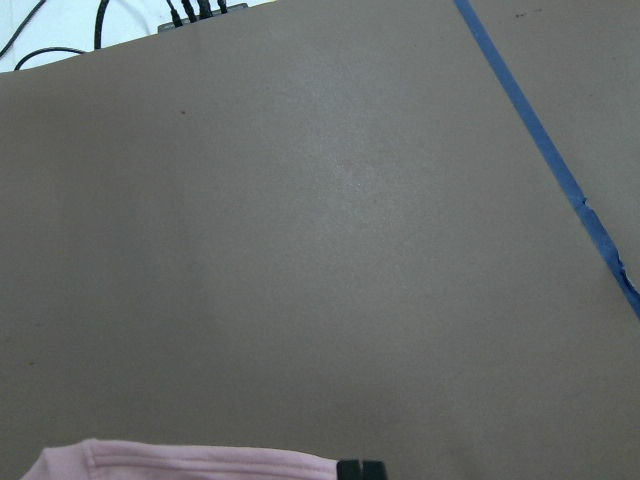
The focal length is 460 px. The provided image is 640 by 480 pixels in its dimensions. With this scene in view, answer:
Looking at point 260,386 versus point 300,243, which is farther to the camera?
point 300,243

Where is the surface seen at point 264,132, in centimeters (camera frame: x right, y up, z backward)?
(-3.7, 6.9, -30.0)

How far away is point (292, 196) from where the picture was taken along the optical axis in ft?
0.92

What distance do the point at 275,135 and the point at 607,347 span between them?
0.22 metres

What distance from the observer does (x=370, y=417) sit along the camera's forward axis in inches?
9.07

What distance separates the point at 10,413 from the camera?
0.783 ft

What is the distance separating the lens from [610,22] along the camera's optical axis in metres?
0.32

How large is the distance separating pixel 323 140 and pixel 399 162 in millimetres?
50

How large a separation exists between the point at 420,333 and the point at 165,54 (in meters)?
0.26

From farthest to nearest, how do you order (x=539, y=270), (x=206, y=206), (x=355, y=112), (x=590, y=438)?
(x=355, y=112), (x=206, y=206), (x=539, y=270), (x=590, y=438)

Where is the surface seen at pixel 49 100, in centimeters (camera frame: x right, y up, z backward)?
(-18.7, 9.5, -31.8)

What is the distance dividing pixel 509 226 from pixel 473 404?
0.335 feet

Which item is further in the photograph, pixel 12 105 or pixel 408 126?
pixel 12 105

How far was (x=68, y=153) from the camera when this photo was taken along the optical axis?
0.30m

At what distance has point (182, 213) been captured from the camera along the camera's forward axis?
0.917ft

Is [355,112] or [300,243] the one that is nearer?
[300,243]

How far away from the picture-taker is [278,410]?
0.23 meters

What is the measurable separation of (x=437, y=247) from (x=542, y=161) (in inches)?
3.48

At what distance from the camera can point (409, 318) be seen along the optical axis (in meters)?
0.25

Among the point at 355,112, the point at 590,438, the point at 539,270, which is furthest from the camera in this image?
the point at 355,112

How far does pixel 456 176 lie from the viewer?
28.1cm

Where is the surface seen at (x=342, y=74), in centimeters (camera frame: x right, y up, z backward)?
(1.4, 11.2, -31.5)

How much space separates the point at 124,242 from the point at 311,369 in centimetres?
13.4
